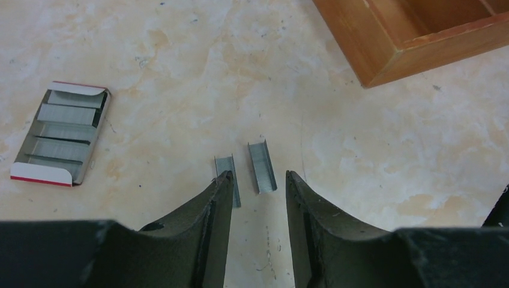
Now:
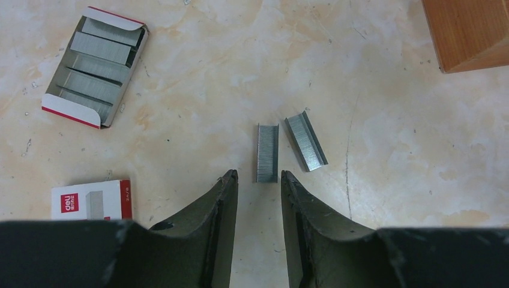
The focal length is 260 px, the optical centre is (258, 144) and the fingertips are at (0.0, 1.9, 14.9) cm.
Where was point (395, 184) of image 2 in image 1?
[350, 185]
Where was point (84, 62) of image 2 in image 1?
[51, 130]
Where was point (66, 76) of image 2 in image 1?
[34, 144]
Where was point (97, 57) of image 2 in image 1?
[64, 123]
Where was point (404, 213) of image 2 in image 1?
[363, 209]
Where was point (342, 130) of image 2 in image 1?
[295, 148]
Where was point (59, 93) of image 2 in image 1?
[28, 161]
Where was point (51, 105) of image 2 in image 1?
[21, 172]
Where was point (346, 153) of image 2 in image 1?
[303, 167]
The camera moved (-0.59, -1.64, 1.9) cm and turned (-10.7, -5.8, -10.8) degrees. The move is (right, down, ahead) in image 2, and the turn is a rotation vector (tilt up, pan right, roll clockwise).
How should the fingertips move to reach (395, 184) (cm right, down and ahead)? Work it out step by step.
In image 1: (350, 185)
Lens distortion: small
Without the rotation = (350, 185) rotated by (10.7, 5.8, 10.8) degrees = (374, 156)
Parallax in y = 156 − 184 = -28 px
Pixels from centre = 156 − 144 = 12 px
Depth = (focal length × move down − pixels from centre × move ahead) / parallax = (260 × (-1.64) − 12 × 1.9) / (-28) = (-426.4 − 22.8) / (-28) = -449.2 / (-28) = 16.0 cm
Right of the camera = (x − centre x) × depth / focal length = (395 − 258) × 16.0 / 260 = 8.4 cm
Down from the camera = (y − centre y) × depth / focal length = (184 − 144) × 16.0 / 260 = 2.5 cm
Offset = (right, down, depth) − fingertips = (8.4, 2.5, 16.0) − (0.0, 1.9, 14.9) = (8.4, 0.6, 1.1) cm
Would closing now pinch that exact spot? no
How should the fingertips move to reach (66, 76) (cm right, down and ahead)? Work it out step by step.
In image 1: (34, 144)
Lens distortion: small
Without the rotation = (34, 144) rotated by (10.7, 5.8, 10.8) degrees = (78, 59)
Parallax in y = 59 − 76 = -17 px
Pixels from centre = 59 − 144 = -85 px
Depth = (focal length × move down − pixels from centre × move ahead) / parallax = (260 × (-1.64) − (-85) × 1.9) / (-17) = (-426.4 − (-161.5)) / (-17) = -264.9 / (-17) = 15.6 cm
Right of the camera ≈ -11.7 cm
Down from the camera ≈ -4.1 cm
Offset = (right, down, depth) − fingertips = (-11.7, -4.1, 15.6) − (0.0, 1.9, 14.9) = (-11.7, -6.0, 0.7) cm
Would closing now pinch that exact spot? no
